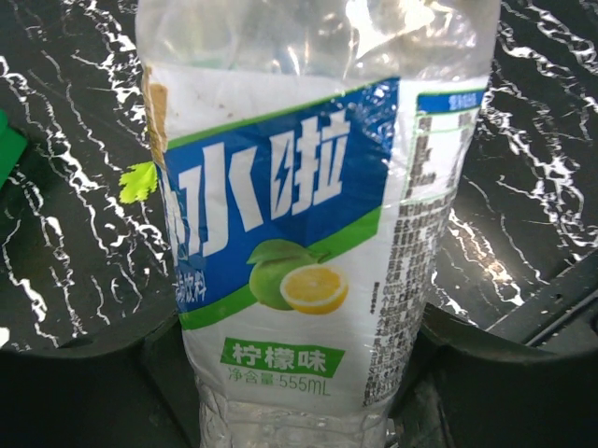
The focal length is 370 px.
farther object (the point at [444, 302] | the point at [381, 260]): the point at [444, 302]
the point at [119, 265] → the point at [464, 396] length: 0.407 m
the point at [464, 396] z distance from camera: 0.066 m
greater camera distance (the point at [547, 63], the point at [391, 26]): the point at [547, 63]
